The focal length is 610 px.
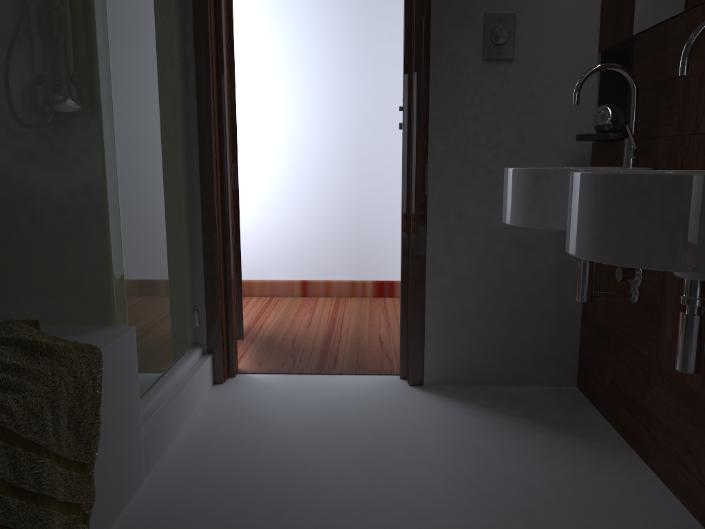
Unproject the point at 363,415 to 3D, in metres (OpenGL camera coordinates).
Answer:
(0.04, -0.53, -2.16)

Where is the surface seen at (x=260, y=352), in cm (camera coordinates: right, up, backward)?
(-43, -41, -286)

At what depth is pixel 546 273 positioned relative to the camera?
235cm

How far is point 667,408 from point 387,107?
261 centimetres

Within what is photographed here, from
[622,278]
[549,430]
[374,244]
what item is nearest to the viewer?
[622,278]

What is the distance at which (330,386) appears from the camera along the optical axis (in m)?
2.43

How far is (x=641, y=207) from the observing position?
1.06 metres

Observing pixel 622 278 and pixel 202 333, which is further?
pixel 202 333

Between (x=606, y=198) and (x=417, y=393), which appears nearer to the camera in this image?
(x=606, y=198)

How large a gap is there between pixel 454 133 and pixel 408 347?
0.85 m

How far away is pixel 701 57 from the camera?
1.52 m

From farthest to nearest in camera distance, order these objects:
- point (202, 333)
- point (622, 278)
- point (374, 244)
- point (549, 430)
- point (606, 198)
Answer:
point (374, 244), point (202, 333), point (549, 430), point (622, 278), point (606, 198)

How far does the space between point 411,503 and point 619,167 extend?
45.0 inches

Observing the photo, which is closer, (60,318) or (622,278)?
(60,318)

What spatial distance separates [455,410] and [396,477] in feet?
1.74

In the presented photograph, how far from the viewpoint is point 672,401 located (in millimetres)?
1650

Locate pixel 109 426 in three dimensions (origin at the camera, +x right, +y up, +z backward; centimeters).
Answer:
(-59, -39, -149)

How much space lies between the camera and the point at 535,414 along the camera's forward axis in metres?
2.17

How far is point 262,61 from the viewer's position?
3778 millimetres

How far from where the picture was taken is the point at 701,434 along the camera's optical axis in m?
1.50

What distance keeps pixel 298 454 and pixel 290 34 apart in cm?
274

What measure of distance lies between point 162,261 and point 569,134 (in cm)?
153

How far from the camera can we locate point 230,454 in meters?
1.88
